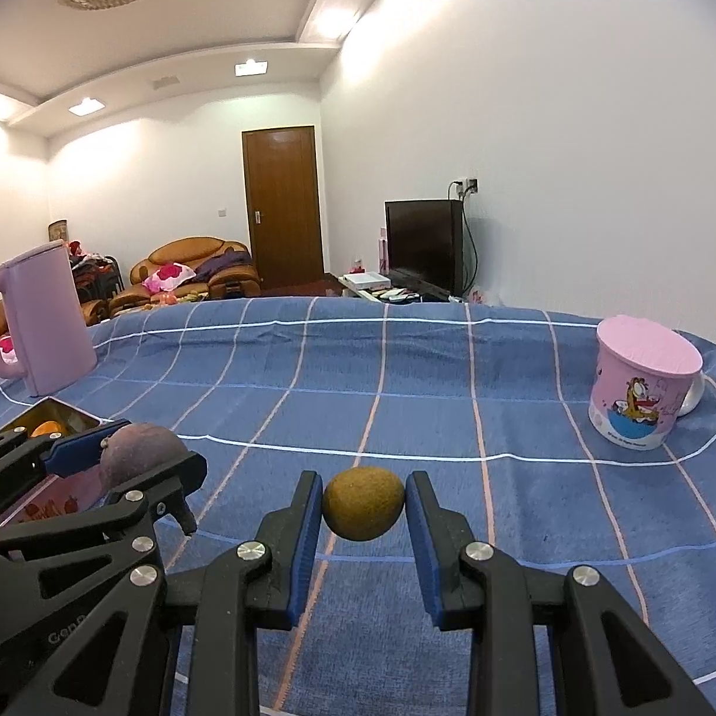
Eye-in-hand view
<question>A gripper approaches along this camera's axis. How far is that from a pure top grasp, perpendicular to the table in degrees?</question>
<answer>Approx. 67°.</answer>
